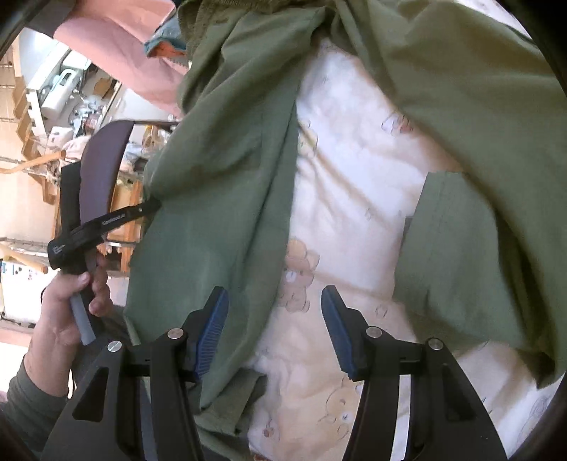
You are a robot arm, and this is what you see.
I want to know how far the spot at 313,302 is from the spot at 255,150. In millimetres, please. 156
At what distance from the camera does the spot at 307,344 appear (millimetres)? 177
Can you estimate how far the spot at 392,72 is from the spot at 336,209 (millimetres)? 137
How far into the scene is the spot at 392,72, counting from the camera (millimetres)? 125
The spot at 310,172: less than 100 mm from camera? No.
Distance, the spot at 278,406 to the spot at 307,344 (millimetres)? 80
Along the viewing direction, how far away is the spot at 278,406 (millimetres)? 173
Depth to the spot at 313,302, please. In millimetres, please. 186
